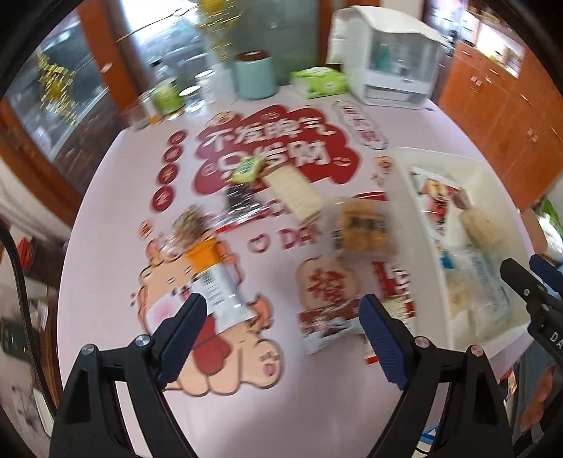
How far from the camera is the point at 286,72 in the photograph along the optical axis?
1.705ft

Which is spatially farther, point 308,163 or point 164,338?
point 308,163

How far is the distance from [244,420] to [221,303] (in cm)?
15.2

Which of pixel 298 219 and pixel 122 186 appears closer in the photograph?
pixel 298 219

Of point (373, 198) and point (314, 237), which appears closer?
point (314, 237)

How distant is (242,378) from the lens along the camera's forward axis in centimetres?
21.5

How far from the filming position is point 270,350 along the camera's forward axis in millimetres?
230

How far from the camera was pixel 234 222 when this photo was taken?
31.0 centimetres

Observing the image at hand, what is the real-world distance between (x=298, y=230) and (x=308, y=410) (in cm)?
23.6

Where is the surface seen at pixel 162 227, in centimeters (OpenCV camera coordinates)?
(-19.4, -1.9, 31.9)

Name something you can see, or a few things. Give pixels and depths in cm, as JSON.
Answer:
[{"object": "pink printed table", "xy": [116, 197], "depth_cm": 36.7}, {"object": "wafer bar", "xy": [293, 194], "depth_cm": 31.5}, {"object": "orange-and-white packet", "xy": [214, 278], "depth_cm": 25.5}]

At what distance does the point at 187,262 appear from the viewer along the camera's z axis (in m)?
0.29

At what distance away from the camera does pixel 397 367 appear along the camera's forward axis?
6.3 cm

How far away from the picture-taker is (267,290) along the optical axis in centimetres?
26.4

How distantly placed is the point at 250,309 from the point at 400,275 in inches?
7.93

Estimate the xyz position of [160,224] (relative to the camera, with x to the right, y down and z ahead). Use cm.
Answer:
(-19.8, -2.3, 32.1)

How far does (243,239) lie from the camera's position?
299mm

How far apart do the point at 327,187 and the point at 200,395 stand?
0.35 meters
